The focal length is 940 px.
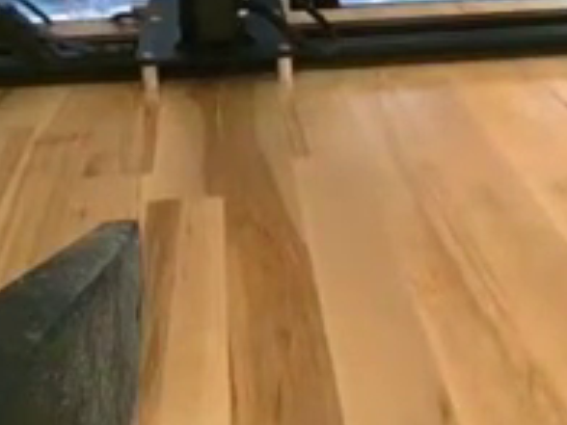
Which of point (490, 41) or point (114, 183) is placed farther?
point (490, 41)

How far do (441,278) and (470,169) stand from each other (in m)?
0.133

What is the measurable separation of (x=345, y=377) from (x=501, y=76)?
0.398m

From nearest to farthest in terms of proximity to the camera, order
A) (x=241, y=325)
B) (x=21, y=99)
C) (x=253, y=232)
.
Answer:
(x=241, y=325) → (x=253, y=232) → (x=21, y=99)

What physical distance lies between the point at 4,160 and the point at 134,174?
0.093 meters

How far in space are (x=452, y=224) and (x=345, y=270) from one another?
7.7cm

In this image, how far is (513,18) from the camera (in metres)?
0.832

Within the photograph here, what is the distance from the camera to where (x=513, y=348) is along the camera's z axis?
0.416 m

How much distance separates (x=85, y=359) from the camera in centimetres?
8.7

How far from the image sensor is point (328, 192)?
1.835 feet

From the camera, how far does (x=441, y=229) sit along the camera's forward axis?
0.514m

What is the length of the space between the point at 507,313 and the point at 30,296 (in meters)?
0.377

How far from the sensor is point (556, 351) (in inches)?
16.33

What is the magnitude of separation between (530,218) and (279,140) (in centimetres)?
18.8

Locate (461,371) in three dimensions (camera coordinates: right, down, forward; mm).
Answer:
(75, 65, 405)

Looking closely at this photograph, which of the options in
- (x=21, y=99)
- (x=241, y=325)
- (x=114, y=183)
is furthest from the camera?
(x=21, y=99)

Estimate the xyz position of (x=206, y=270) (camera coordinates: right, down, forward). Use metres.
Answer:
(-0.038, 0.028, 0.485)

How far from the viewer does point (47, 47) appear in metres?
0.769

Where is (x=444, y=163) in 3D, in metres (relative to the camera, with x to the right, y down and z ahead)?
(0.101, -0.032, 0.592)

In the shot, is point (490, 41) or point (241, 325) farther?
point (490, 41)

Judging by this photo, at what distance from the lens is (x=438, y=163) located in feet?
1.943

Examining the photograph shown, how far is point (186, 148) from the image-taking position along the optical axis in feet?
2.053
